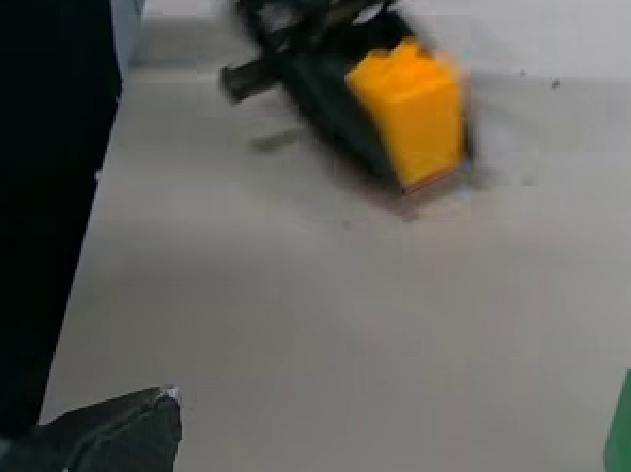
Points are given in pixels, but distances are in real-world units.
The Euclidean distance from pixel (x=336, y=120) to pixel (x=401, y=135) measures 2.5 centimeters.
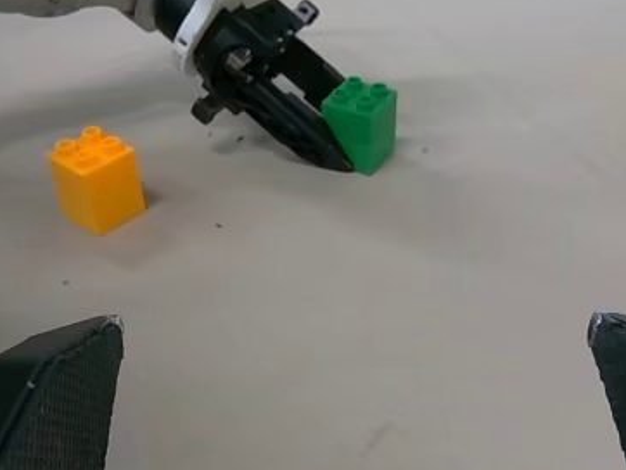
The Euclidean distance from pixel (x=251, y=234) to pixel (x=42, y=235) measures 10.0 centimeters.
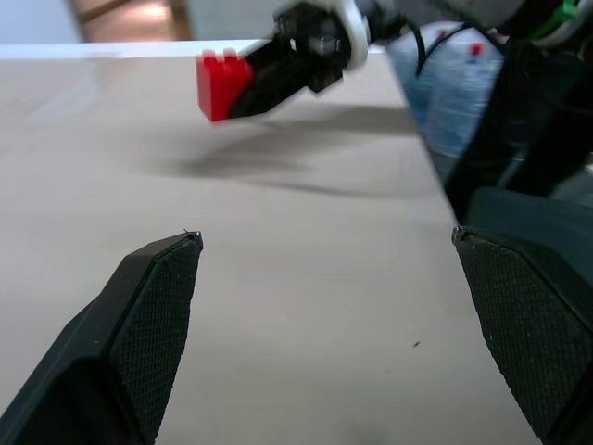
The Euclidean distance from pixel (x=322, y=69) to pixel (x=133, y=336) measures 25.5 centimeters.
